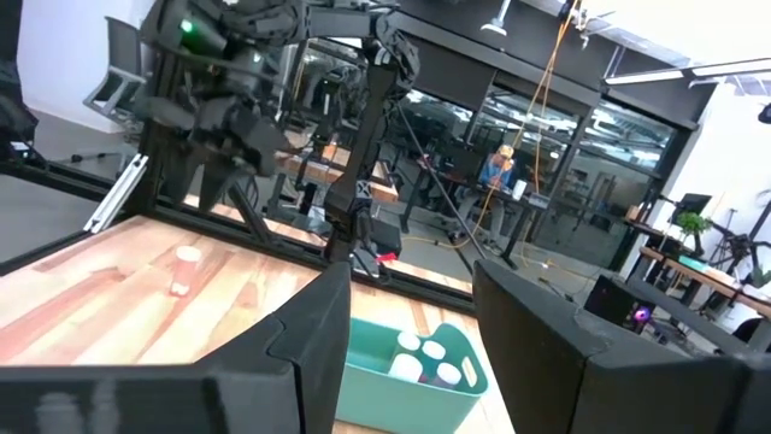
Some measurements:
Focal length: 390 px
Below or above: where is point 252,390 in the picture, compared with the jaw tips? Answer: Below
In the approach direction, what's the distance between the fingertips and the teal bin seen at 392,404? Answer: 19.3 cm
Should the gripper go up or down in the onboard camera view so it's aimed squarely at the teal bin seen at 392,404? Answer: Down
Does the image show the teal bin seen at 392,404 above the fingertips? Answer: No
